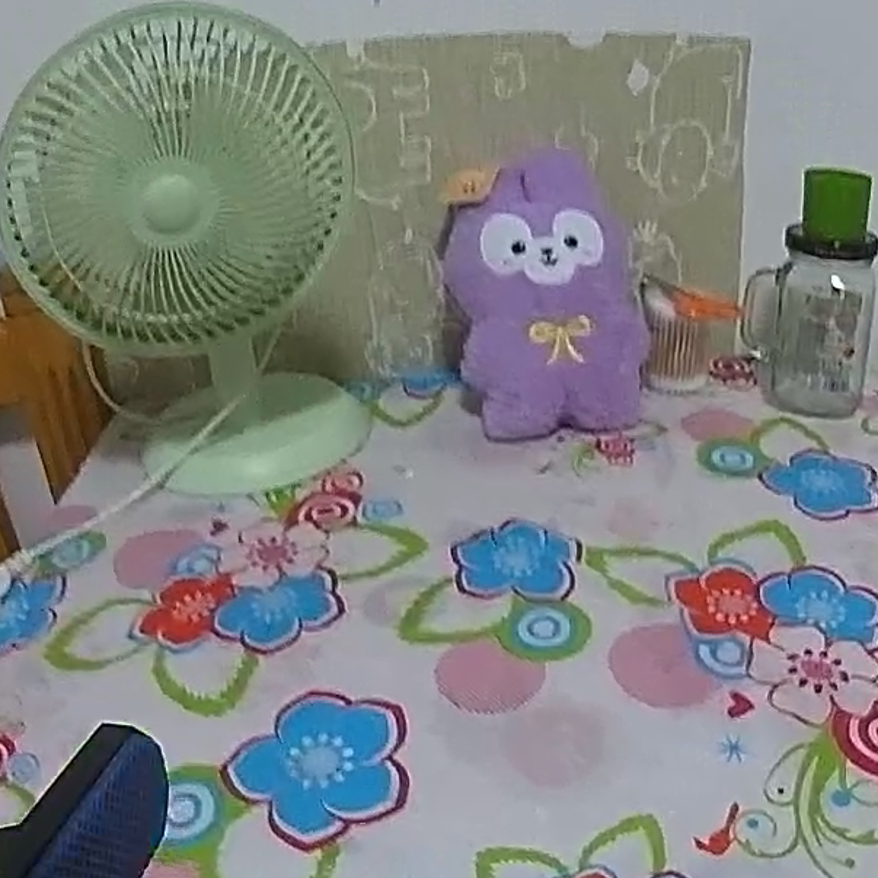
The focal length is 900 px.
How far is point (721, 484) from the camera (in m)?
0.592
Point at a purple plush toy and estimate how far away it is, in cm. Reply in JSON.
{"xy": [546, 306], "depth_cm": 63.2}
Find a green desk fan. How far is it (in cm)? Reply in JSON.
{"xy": [182, 219], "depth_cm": 45.7}
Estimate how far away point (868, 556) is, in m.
0.512
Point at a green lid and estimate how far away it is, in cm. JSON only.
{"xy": [836, 206], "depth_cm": 61.0}
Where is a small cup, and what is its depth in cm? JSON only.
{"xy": [677, 342], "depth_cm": 70.3}
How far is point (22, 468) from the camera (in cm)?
74.4
